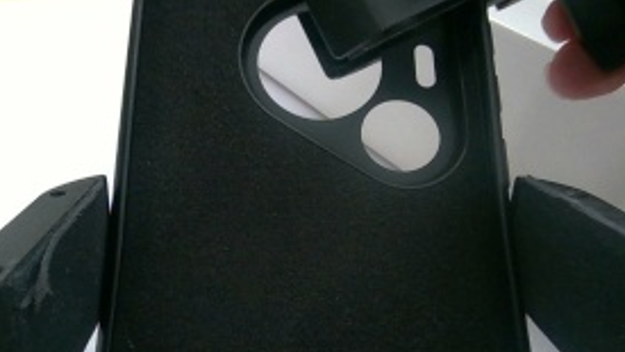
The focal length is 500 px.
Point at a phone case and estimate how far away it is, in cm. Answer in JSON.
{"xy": [314, 341], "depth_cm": 8.3}
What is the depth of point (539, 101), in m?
0.207
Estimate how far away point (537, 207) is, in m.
0.082
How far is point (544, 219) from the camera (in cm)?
8.0
